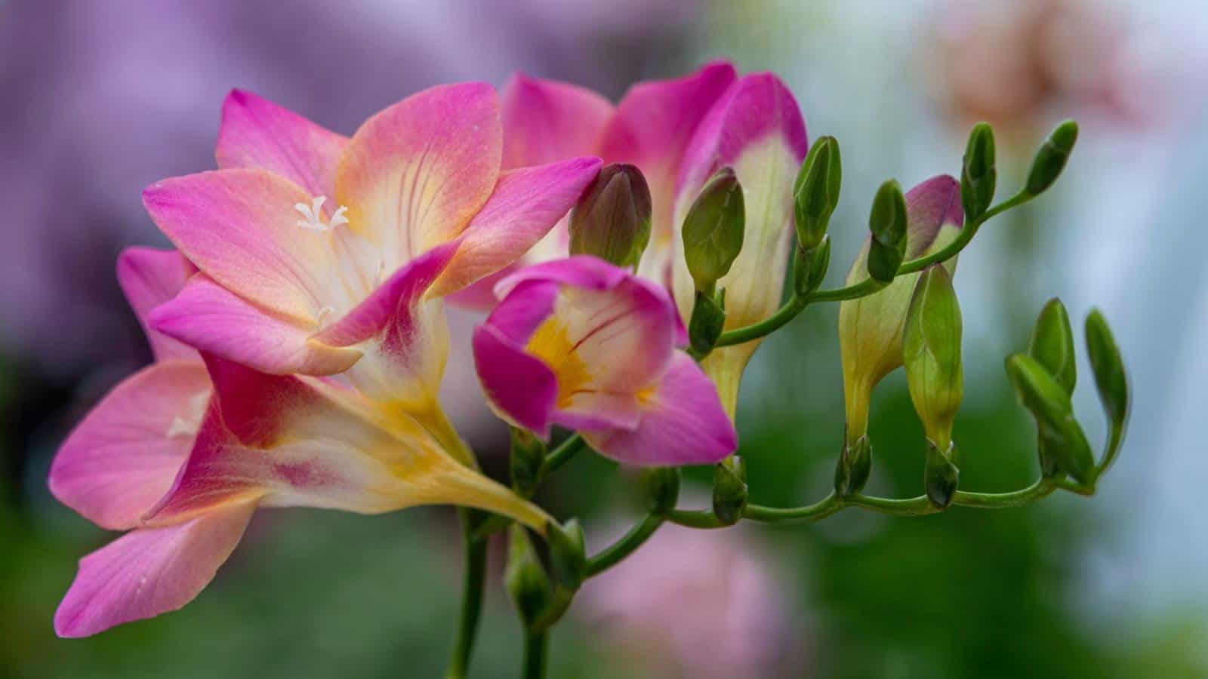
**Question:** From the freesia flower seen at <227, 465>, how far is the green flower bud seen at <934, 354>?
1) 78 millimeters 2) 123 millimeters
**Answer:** 1) 78 millimeters

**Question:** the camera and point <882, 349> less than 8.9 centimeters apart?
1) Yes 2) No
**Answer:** 2) No

